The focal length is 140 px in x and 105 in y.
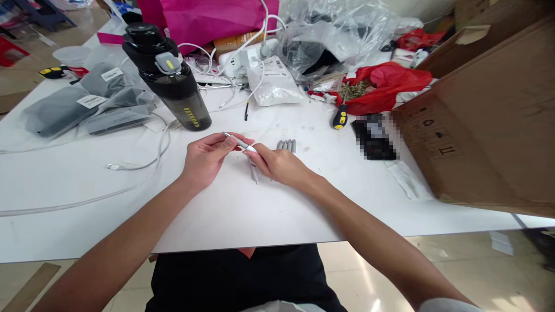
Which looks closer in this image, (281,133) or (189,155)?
(189,155)

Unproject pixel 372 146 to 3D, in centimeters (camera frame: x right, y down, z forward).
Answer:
(24.8, -3.2, 41.9)

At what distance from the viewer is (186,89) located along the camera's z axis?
0.23 metres

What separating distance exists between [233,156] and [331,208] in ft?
0.81

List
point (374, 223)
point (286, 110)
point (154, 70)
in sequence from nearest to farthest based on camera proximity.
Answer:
1. point (154, 70)
2. point (374, 223)
3. point (286, 110)

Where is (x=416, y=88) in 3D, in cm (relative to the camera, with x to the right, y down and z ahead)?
(31.1, -20.5, 37.8)

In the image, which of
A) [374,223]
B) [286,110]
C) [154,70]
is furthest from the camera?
[286,110]

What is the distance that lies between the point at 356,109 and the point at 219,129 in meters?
0.41

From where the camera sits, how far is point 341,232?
0.28 m

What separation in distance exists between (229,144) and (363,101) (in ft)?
1.35

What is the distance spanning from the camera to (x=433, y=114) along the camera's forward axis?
0.41m

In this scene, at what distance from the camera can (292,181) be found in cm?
25.2

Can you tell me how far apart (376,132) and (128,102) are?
0.65 metres

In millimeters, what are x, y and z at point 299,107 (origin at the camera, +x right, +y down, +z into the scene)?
(65, -202, 457)

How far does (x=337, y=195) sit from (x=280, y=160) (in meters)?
0.14

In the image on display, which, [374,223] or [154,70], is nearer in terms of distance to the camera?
[154,70]

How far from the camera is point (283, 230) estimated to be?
27.2 centimetres

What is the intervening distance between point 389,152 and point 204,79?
2.059 ft

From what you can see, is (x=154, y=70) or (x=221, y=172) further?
(x=221, y=172)

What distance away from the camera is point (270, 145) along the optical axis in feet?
1.20

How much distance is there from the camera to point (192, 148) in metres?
0.22

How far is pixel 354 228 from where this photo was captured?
26.0 cm

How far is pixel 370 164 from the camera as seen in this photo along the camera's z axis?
0.40 metres
